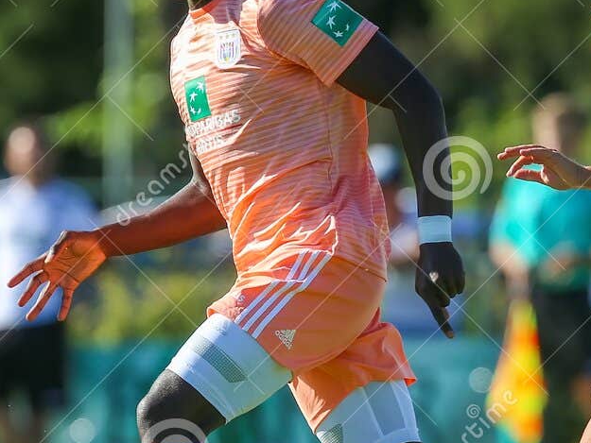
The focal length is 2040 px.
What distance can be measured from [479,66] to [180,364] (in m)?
28.5

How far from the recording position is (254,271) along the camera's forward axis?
19.8 feet

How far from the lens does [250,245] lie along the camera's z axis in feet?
20.1

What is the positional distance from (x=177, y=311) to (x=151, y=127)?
1394 cm

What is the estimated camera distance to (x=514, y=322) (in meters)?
13.4

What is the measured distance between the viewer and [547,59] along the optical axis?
31768mm

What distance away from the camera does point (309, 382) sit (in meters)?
6.16

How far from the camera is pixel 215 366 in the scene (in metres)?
5.88

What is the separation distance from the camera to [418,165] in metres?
5.87

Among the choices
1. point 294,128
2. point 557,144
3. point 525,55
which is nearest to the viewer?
point 294,128

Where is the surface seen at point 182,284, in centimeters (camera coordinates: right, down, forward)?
(-89, 50, 1604)

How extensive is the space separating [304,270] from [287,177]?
318mm

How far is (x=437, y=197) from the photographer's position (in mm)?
5887

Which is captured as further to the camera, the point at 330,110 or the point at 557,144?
the point at 557,144

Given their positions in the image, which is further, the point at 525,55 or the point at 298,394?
the point at 525,55

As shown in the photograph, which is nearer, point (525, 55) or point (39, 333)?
point (39, 333)

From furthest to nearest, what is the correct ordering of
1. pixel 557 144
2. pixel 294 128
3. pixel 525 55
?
pixel 525 55 > pixel 557 144 > pixel 294 128

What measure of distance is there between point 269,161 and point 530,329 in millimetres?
7444

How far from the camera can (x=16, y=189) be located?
14.6 metres

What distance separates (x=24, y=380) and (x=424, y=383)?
2.91m

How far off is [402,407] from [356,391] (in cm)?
15

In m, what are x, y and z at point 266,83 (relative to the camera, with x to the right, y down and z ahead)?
(-0.09, -0.41, 6.06)

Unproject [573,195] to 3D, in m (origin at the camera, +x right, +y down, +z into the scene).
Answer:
(1.76, -0.17, 12.96)
